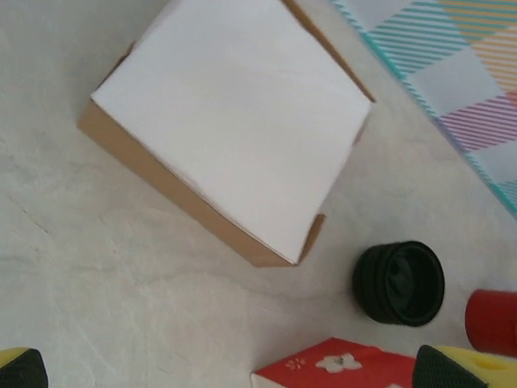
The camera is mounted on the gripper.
- fingertip plane to the white-topped cardboard box at <232, 118>: 9.4 inches
- alignment offset from the gripper axis to the white-topped cardboard box at <232, 118>: right: 0.2 inches; up: 0.7 inches
